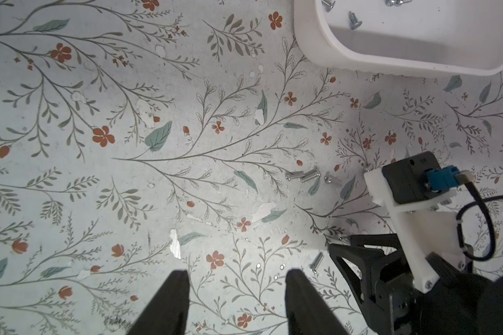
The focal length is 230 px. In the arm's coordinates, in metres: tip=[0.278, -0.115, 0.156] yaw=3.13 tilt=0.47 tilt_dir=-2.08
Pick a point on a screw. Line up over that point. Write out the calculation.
Screw: pixel (357, 23)
Where the gripper would land: (207, 194)
Gap right in the image ≈ 0.168 m
Gap up in the image ≈ 0.173 m
Image right, in the arm's axes = (cos(yaw), sin(yaw)) = (cos(3.13), sin(3.13)) = (-1.000, 0.012)
Image up, in the arm's axes = (-sin(yaw), cos(yaw)) = (-0.012, -1.000)
Move = gap right × image right + gap up × image up = 0.168 × (-1.000, 0.012) + 0.173 × (-0.012, -1.000) = (-0.170, -0.171) m
Goal = tip + move = (0.278, -0.115) + (-0.170, -0.171) = (0.108, -0.286) m
Distance to move = √((-0.170)² + (-0.171)²) = 0.241 m
Lined up before moving (within 0.02 m)? 0.241 ≥ 0.02, so no
